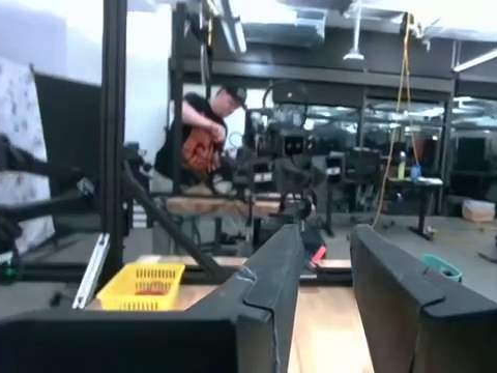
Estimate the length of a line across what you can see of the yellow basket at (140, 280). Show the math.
Actual size ≈ 12.1 cm
Edge pixels: (105, 286), (178, 288)
Size in pixels = sqrt((178 - 105)^2 + (288 - 286)^2) = 73 px
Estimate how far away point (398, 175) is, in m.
3.829
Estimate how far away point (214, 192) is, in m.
1.919
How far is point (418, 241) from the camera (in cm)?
420.5
